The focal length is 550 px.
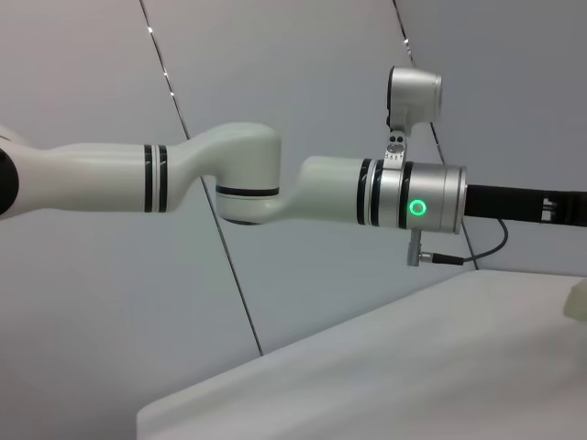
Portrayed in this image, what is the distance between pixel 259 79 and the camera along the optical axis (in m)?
0.882

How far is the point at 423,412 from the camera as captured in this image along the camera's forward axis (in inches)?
19.95

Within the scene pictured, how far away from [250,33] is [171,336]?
0.489 metres

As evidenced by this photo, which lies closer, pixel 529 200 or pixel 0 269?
pixel 529 200

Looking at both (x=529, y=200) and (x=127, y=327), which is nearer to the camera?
(x=529, y=200)

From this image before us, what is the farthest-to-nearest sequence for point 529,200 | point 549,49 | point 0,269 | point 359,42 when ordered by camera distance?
1. point 359,42
2. point 0,269
3. point 549,49
4. point 529,200

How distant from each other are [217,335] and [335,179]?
496 mm

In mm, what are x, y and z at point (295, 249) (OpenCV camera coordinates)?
(-6, 46, 902)

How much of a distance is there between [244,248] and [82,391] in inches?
12.46

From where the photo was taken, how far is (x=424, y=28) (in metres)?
0.879

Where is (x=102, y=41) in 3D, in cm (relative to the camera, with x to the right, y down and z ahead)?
(-29.0, -26.5, 82.5)

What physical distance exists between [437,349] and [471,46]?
1.405 ft

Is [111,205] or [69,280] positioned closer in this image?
[111,205]

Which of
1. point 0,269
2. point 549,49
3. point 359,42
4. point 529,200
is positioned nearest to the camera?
point 529,200

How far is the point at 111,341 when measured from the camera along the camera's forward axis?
83.5 centimetres

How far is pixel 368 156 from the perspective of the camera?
929 mm

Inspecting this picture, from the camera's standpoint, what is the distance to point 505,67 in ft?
2.436

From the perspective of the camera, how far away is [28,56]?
80.1 cm

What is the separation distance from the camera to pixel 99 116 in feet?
2.708

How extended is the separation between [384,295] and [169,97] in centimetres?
47.4

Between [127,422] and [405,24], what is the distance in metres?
0.765

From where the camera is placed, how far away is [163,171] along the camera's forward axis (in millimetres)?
454

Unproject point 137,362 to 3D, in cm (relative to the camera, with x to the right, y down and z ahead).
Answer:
(-24.5, 21.3, 84.4)
